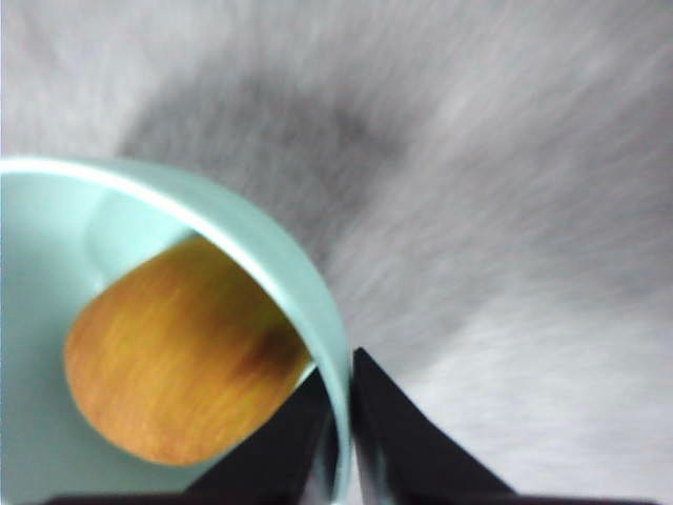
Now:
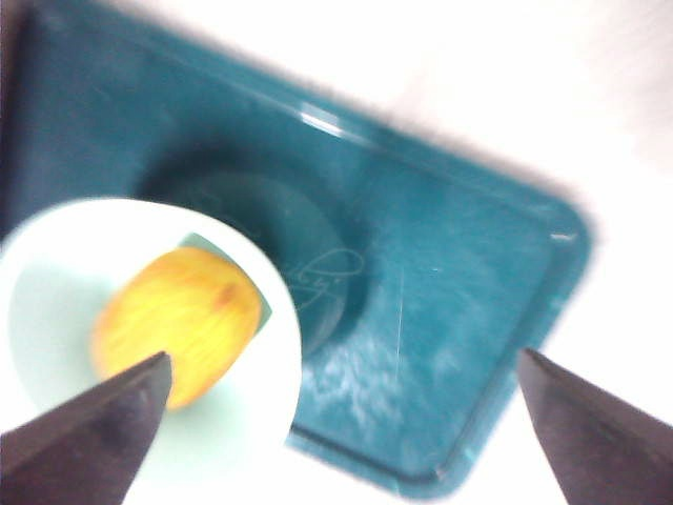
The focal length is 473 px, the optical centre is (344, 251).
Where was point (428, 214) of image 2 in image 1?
out of view
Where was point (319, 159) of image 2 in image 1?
out of view
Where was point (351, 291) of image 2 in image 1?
out of view
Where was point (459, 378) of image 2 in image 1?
out of view
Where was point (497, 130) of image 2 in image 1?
out of view
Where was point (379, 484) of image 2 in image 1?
out of view
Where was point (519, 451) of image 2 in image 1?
out of view
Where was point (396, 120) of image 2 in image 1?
out of view
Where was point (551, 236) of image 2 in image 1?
out of view
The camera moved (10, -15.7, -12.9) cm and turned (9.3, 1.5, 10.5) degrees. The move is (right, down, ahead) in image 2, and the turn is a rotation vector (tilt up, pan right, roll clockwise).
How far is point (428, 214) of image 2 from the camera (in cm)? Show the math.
Match in image 1: out of view, so can't triangulate
Estimated depth ~ 20.2 cm
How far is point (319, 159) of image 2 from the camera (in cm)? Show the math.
Match in image 1: out of view, so can't triangulate
Estimated depth ~ 20.1 cm
